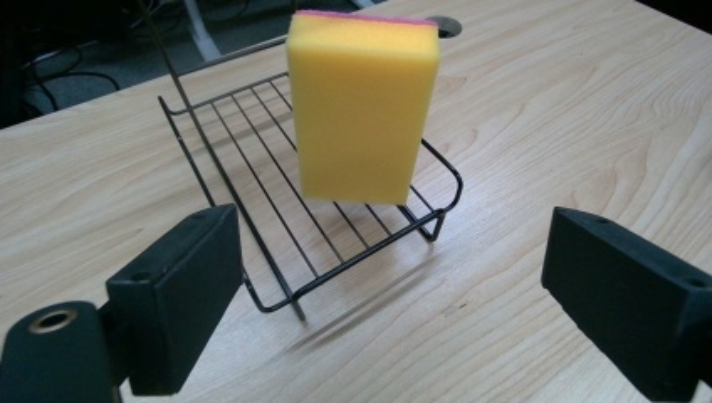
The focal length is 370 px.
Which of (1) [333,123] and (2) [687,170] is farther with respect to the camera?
(2) [687,170]

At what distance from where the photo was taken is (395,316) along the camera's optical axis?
0.23 m

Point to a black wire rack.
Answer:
(277, 209)

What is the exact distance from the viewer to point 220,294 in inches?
3.26

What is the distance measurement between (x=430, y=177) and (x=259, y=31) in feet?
5.39

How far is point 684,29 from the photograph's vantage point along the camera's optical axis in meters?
0.43

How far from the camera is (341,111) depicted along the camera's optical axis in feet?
0.60

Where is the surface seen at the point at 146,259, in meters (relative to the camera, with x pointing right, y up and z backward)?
(-0.039, -0.011, -0.068)

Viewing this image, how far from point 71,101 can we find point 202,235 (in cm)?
173.6

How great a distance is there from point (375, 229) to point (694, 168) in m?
0.28

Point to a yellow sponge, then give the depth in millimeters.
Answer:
(361, 104), 179 millimeters

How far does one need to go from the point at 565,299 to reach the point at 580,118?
317 millimetres

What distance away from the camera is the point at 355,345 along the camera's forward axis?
22.5 cm

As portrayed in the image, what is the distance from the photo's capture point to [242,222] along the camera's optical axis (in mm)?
276

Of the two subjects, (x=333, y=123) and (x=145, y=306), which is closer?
(x=145, y=306)

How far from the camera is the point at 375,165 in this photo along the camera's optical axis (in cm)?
21.2

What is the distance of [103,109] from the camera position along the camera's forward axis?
1.142 feet

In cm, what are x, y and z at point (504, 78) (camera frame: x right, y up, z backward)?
(15.4, 12.8, -37.6)

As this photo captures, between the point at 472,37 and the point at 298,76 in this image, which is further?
the point at 472,37
